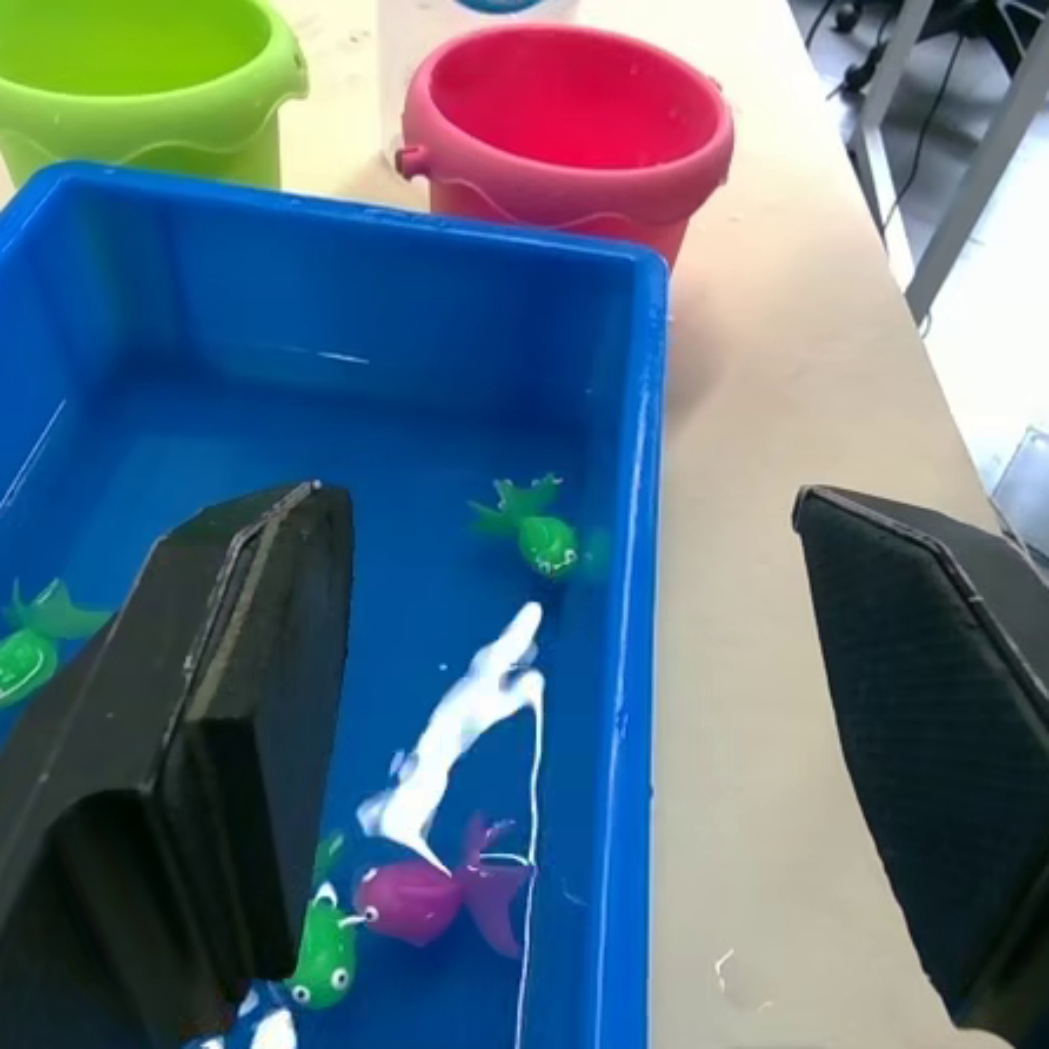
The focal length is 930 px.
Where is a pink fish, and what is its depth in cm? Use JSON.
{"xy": [410, 904], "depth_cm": 20.1}
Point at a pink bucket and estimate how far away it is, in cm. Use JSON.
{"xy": [568, 128], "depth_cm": 36.8}
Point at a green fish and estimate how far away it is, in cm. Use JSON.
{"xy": [17, 664], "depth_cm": 23.4}
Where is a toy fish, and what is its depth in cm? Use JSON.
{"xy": [546, 539], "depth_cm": 27.1}
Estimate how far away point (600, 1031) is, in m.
0.144
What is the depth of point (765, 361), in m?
0.398
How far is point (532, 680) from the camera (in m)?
0.248
